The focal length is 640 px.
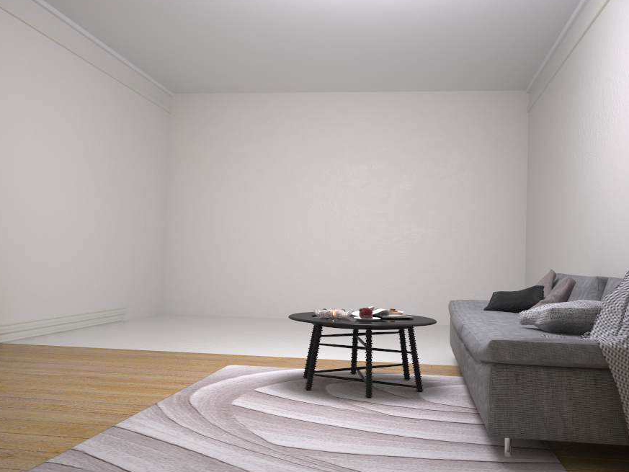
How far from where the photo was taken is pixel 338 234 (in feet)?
29.3

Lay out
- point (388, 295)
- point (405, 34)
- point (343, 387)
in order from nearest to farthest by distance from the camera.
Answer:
point (343, 387) → point (405, 34) → point (388, 295)

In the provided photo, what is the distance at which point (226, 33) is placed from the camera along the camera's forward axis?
6.86 metres

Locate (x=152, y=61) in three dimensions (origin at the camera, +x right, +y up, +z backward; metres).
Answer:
(-1.99, 2.14, -7.93)

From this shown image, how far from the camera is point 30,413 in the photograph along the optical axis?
10.3ft

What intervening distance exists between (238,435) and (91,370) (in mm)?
1984

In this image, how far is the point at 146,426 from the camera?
2.92 meters

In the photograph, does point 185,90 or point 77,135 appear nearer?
point 77,135

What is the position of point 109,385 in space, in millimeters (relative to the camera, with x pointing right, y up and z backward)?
(-1247, -910, -3905)

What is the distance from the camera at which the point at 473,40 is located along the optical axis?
6.81 meters

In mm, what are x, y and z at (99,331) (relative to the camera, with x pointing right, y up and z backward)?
(-2296, -1018, -6864)

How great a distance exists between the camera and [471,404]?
140 inches

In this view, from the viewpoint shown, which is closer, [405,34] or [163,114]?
[405,34]

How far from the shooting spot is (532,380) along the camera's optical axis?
251cm

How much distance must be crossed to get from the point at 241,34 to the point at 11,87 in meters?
2.37

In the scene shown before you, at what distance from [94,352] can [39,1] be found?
337cm

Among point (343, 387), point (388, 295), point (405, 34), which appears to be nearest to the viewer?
point (343, 387)

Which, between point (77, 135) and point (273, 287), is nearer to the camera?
point (77, 135)

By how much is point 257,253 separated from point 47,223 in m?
3.32

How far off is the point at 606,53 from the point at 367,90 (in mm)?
4203

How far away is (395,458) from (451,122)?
6.88 metres

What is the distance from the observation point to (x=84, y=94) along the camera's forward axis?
7017 mm

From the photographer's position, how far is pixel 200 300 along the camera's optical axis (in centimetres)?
921
